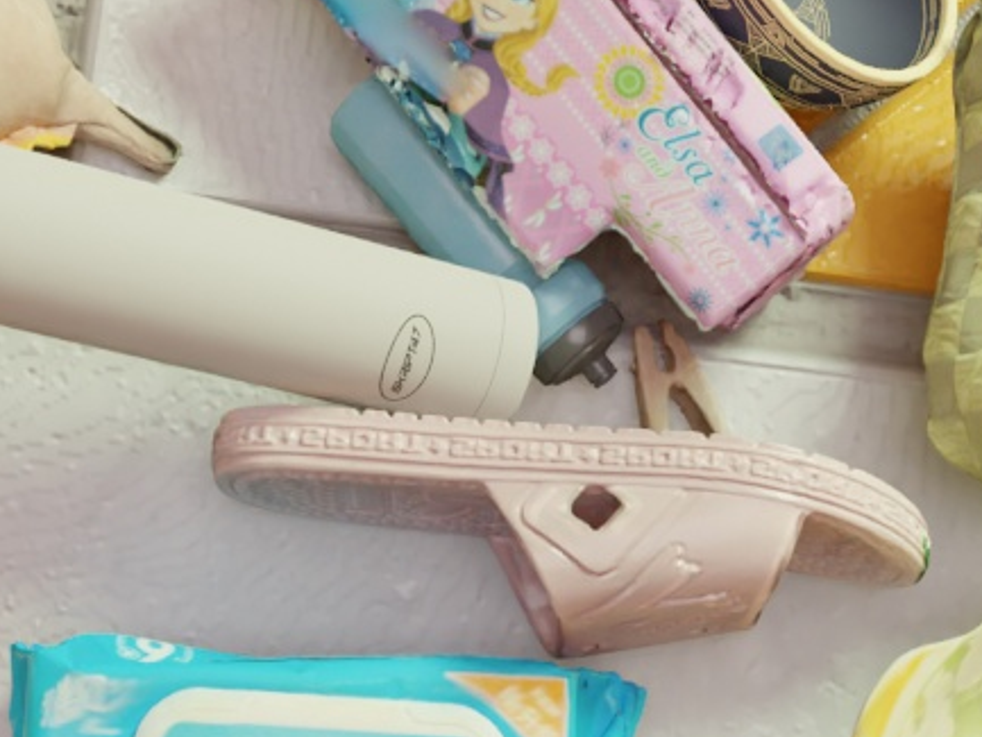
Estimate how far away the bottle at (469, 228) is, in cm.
71.7
